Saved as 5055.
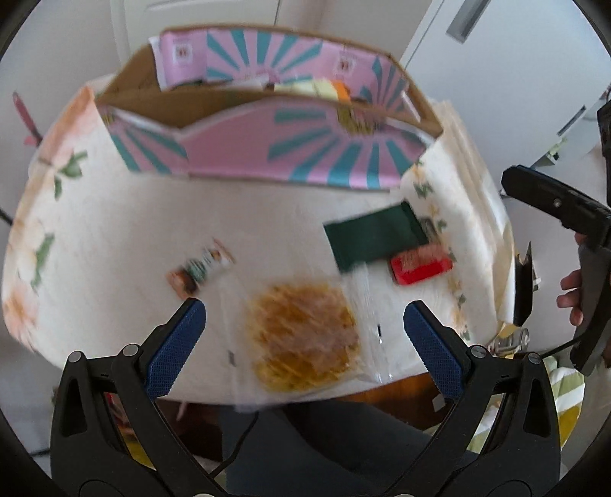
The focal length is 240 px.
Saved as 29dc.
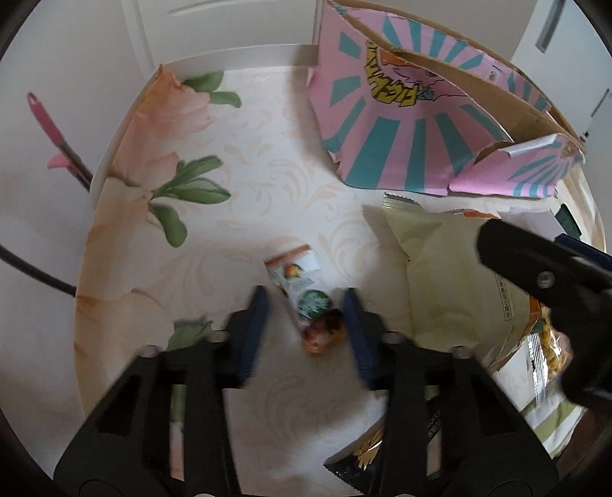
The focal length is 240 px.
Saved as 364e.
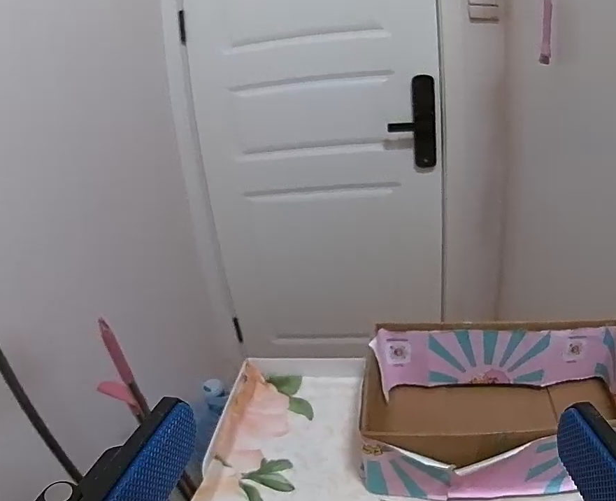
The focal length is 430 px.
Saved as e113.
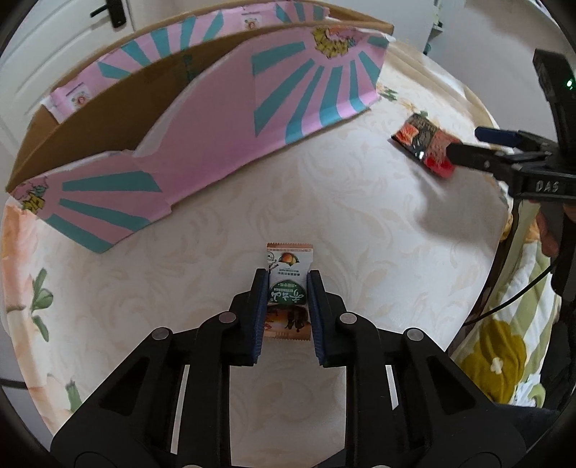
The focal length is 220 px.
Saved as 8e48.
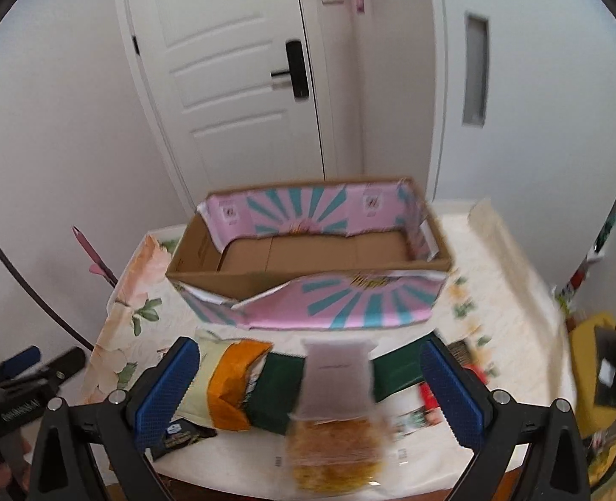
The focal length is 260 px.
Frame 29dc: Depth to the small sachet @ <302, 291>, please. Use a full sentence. The small sachet @ <302, 291> lies at roughly 4.8 in from the camera.
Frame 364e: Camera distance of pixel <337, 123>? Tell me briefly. Pixel <337, 123> lies at roughly 48.2 in from the camera.
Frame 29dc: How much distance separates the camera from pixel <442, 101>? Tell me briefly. The camera is separated from pixel <442, 101> by 3.4 in.
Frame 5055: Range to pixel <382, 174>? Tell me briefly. The camera is separated from pixel <382, 174> by 9.3 in.
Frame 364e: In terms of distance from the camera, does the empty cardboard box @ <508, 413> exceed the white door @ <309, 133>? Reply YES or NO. NO.
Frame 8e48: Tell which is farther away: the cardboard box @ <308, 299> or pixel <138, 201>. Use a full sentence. Comparing how far the cardboard box @ <308, 299> and pixel <138, 201> are from the camera, the farther is pixel <138, 201>.
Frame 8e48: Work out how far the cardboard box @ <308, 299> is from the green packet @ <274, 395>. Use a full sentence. The real-world distance between the cardboard box @ <308, 299> and the green packet @ <274, 395> is approximately 4.3 in.
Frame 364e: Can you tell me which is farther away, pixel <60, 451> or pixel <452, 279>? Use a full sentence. Between pixel <60, 451> and pixel <452, 279>, the more distant from the lens is pixel <452, 279>.
